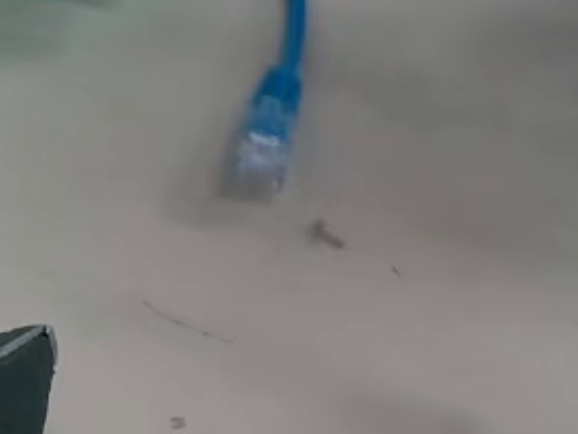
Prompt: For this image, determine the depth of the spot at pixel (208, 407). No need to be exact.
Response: 133 mm

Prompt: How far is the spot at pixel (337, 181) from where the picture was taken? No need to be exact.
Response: 176 mm

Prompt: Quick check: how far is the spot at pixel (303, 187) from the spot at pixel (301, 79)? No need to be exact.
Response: 37 mm

